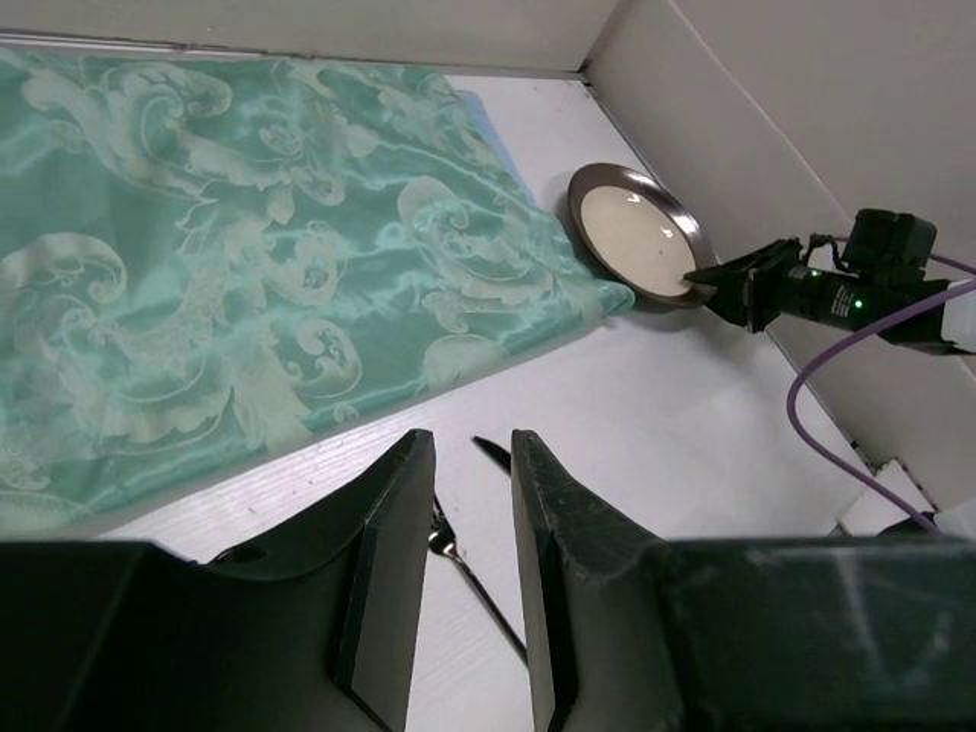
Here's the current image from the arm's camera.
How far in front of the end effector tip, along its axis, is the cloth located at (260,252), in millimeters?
Roughly 296 mm.

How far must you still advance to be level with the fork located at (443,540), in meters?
Roughly 0.101 m.

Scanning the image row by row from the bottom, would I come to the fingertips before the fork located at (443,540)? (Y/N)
N.

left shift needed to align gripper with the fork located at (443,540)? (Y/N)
Y.

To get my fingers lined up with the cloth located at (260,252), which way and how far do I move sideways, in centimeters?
Left: 18.0 cm.

